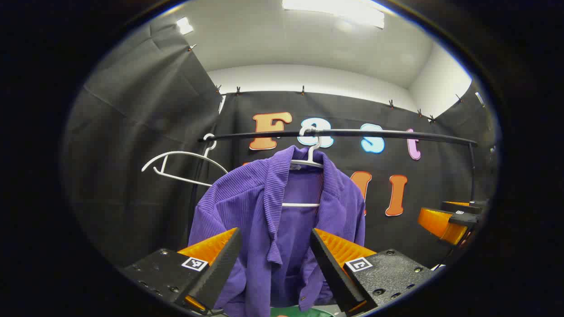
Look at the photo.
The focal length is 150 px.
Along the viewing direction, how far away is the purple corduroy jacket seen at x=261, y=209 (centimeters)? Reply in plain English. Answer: Along the camera's viewing axis, the purple corduroy jacket seen at x=261, y=209 is 22.3 centimeters out.
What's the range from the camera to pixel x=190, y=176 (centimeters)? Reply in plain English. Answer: Pixel x=190, y=176 appears at a camera distance of 76.3 centimeters.
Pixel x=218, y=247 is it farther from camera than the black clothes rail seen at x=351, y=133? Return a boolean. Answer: False
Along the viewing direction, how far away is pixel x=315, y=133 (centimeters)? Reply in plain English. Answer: The camera sees pixel x=315, y=133 at a depth of 31.7 centimeters.
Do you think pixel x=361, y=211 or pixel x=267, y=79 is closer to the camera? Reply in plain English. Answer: In the comparison between pixel x=361, y=211 and pixel x=267, y=79, the closer to the camera is pixel x=361, y=211.
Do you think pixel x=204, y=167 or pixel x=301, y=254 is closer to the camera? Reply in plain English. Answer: Weighing pixel x=204, y=167 against pixel x=301, y=254 for camera distance, the nearer is pixel x=301, y=254.
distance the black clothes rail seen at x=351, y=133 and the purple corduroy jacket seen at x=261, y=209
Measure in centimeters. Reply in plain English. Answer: From the black clothes rail seen at x=351, y=133 to the purple corduroy jacket seen at x=261, y=209 it is 25.5 centimeters.
